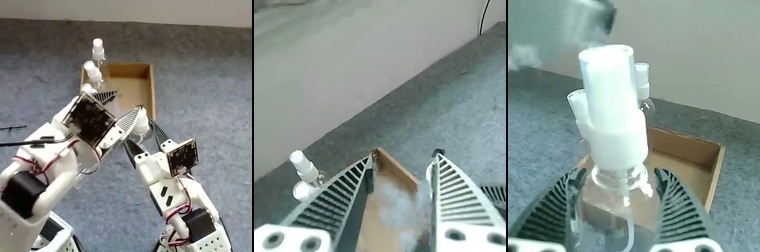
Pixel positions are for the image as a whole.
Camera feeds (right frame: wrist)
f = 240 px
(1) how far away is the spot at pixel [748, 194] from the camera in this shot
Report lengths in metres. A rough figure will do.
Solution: 0.31 m
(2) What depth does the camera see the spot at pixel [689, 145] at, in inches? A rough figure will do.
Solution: 13 in
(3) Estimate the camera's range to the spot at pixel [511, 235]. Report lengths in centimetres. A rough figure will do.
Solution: 7 cm
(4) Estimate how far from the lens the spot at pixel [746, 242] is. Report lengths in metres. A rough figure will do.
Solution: 0.25 m
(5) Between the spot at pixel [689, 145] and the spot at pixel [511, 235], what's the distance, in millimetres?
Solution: 292 mm
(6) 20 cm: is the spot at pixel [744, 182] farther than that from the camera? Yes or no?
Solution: yes
